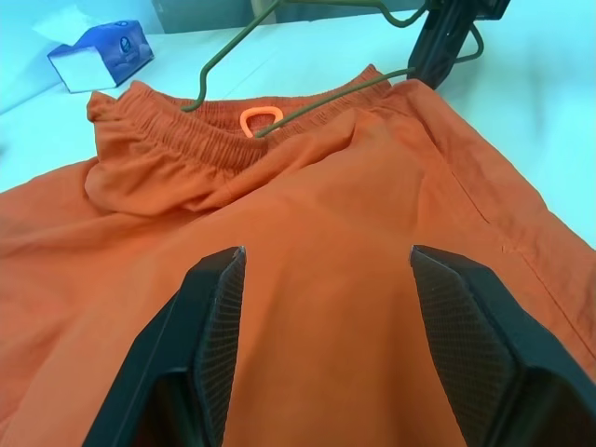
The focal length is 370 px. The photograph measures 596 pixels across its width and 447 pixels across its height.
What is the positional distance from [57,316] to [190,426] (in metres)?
0.170

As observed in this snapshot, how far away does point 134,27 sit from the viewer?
59.0 centimetres

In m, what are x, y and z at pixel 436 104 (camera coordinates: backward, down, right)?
(-0.258, -0.085, 0.098)

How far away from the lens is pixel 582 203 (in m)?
0.180

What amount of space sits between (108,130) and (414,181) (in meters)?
0.194

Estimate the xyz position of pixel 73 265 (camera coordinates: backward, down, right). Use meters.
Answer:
(-0.219, 0.025, -0.135)

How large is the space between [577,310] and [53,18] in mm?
811

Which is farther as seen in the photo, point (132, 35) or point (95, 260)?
point (132, 35)

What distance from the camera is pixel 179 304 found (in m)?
0.071

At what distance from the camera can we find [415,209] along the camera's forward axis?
0.656 feet

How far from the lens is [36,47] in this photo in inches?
23.61

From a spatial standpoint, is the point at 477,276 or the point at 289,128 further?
the point at 289,128

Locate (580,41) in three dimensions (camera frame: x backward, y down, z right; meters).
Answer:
(-0.332, -0.168, 0.259)

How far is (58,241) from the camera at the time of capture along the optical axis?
22.4cm

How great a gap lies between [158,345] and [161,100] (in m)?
0.215

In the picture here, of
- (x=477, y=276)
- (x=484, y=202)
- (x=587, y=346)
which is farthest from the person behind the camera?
(x=484, y=202)

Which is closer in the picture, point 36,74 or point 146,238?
point 146,238

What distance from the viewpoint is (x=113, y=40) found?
0.549m

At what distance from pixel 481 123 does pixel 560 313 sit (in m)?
0.161

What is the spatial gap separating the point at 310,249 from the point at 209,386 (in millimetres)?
103

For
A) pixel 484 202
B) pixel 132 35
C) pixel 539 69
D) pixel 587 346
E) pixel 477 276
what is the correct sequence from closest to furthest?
1. pixel 477 276
2. pixel 587 346
3. pixel 484 202
4. pixel 539 69
5. pixel 132 35

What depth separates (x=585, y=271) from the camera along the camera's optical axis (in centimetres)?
14.6

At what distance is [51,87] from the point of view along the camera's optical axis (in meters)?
0.627
